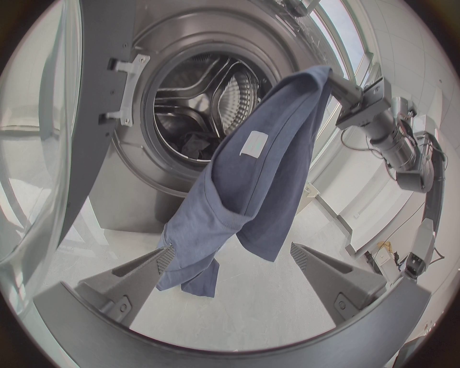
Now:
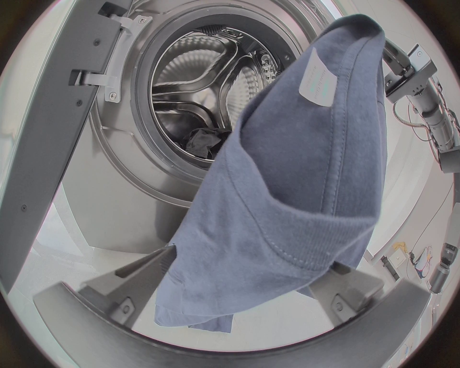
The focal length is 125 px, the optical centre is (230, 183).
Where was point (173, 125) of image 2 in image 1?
[172, 125]
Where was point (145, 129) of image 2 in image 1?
[151, 143]
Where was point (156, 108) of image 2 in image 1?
[157, 112]
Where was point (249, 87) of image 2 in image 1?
[241, 93]
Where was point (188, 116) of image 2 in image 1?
[184, 118]
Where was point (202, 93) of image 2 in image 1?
[197, 98]
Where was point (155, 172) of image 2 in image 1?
[158, 171]
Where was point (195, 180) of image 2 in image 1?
[187, 177]
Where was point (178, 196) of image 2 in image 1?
[173, 187]
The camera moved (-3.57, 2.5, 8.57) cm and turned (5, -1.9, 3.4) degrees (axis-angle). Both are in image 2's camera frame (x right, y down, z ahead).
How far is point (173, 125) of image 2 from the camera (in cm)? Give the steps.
Same point in image 1: (172, 125)
Lens distortion: too large to triangulate
Depth ≈ 40.9 cm
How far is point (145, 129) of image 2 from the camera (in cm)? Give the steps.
Same point in image 1: (151, 143)
Lens distortion: too large to triangulate
Depth ≈ 15.0 cm
